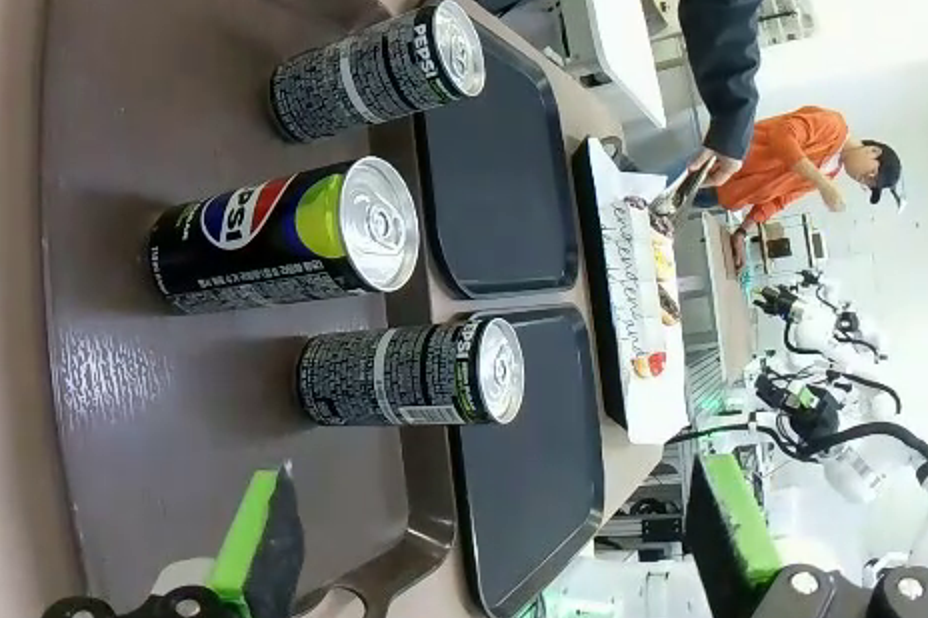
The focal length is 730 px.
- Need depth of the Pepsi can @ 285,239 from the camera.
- About 26.1 cm.
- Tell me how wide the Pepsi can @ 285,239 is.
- 4.8 cm
